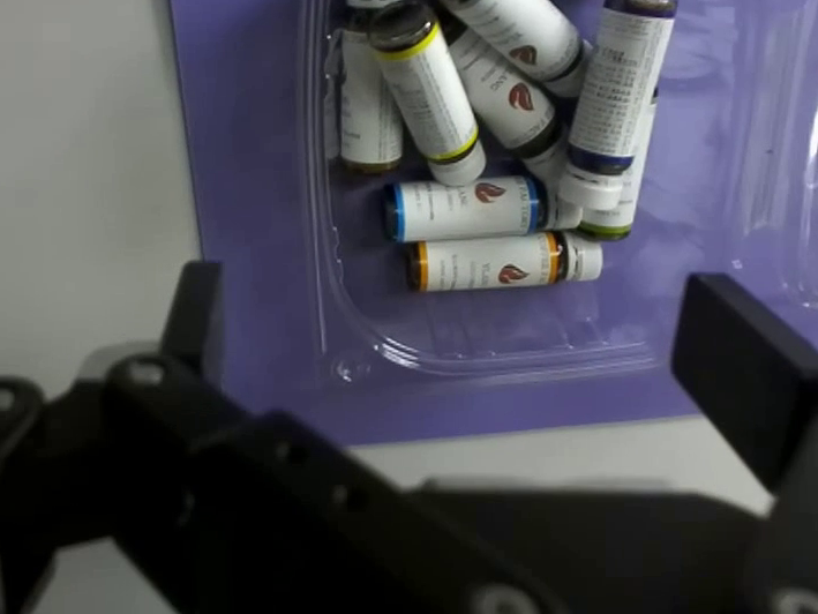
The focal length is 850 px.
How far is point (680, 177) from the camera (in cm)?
35.2
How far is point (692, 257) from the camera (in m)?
0.37
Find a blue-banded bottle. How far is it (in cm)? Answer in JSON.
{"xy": [465, 208], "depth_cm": 33.2}
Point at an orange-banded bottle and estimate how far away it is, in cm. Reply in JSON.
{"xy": [492, 263], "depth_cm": 34.1}
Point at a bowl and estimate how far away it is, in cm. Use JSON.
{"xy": [315, 222], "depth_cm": 35.8}
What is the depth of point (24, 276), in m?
0.36
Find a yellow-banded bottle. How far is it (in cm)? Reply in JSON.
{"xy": [430, 95], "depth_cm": 29.6}
